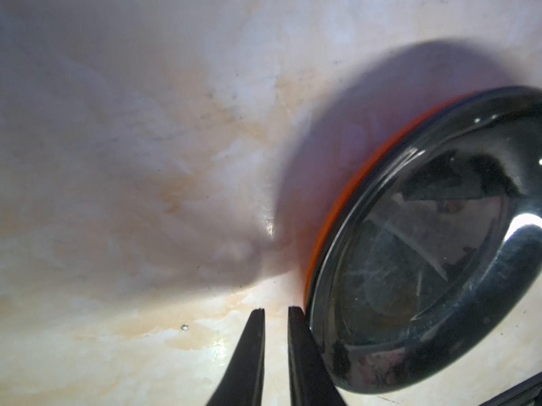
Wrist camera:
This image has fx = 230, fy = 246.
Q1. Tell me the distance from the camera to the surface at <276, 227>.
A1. Around 0.102m.

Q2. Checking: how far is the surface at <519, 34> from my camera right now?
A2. Its depth is about 0.095m.

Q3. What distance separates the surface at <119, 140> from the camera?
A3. Close to 0.075m.

